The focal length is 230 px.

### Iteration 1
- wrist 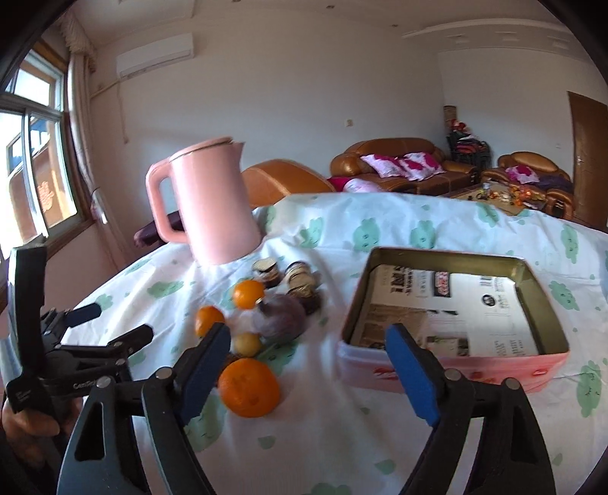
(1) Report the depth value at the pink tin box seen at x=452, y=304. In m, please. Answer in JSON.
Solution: {"result_m": 0.218}
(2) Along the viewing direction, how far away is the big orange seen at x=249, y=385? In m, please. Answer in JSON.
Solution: {"result_m": 0.145}

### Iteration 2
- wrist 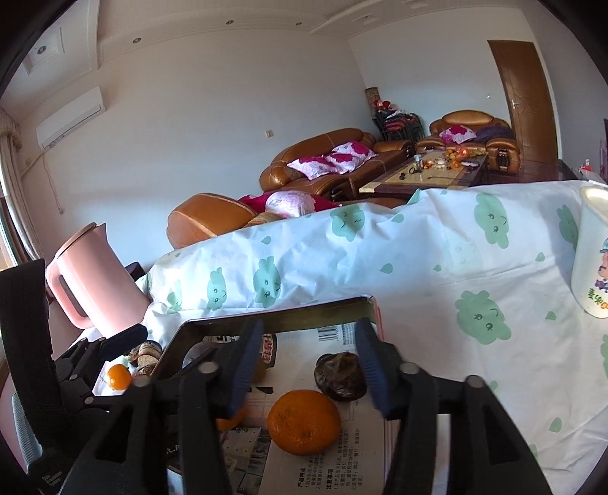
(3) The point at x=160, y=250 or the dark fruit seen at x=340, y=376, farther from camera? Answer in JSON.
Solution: {"result": "point at x=160, y=250"}
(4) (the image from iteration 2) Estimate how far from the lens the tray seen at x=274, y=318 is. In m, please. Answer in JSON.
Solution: {"result_m": 0.202}

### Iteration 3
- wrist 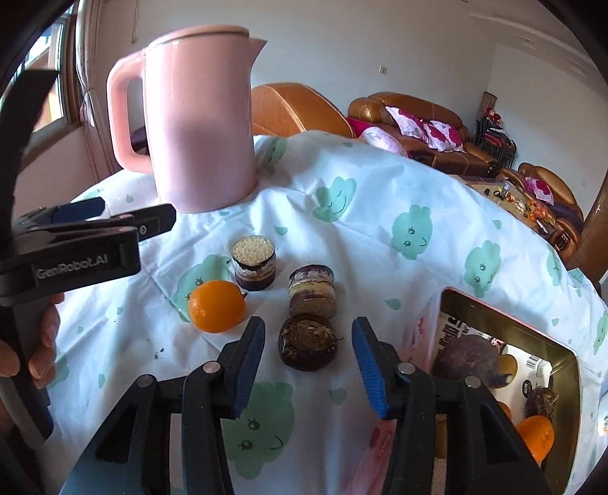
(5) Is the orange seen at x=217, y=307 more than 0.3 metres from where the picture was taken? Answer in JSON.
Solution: {"result": false}
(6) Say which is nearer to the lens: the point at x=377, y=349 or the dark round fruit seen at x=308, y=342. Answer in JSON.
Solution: {"result": "point at x=377, y=349"}
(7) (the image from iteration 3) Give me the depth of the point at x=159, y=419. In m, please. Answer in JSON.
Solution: {"result_m": 0.050}
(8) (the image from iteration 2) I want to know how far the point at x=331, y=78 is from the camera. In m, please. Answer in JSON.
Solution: {"result_m": 3.008}
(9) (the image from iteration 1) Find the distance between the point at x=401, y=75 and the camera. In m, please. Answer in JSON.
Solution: {"result_m": 2.580}
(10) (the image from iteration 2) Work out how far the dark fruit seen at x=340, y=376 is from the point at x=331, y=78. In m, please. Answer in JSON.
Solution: {"result_m": 4.291}
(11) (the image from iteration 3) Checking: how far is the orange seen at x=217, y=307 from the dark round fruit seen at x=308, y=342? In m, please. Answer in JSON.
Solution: {"result_m": 0.062}
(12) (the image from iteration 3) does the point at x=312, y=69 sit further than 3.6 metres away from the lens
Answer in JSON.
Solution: {"result": false}
